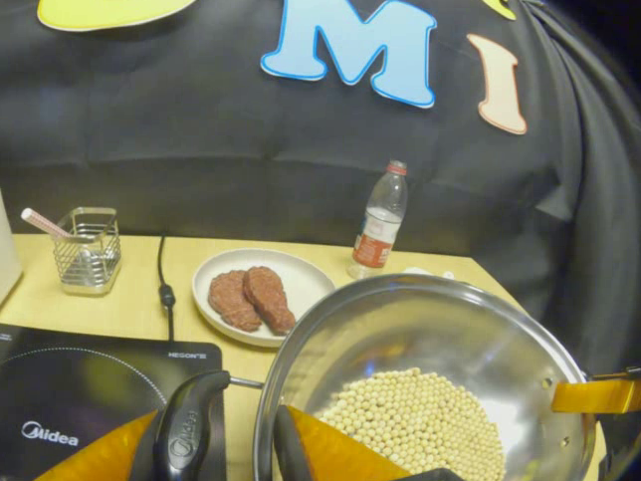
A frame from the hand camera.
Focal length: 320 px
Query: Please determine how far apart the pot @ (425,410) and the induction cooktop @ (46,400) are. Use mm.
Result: 320
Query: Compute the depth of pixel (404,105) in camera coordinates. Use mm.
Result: 608
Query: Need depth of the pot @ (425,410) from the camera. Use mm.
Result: 217
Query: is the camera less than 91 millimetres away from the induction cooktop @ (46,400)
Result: Nope
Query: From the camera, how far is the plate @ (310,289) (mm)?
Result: 501
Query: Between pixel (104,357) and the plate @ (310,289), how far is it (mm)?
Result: 332
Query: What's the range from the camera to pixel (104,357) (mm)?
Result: 222
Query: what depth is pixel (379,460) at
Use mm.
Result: 89
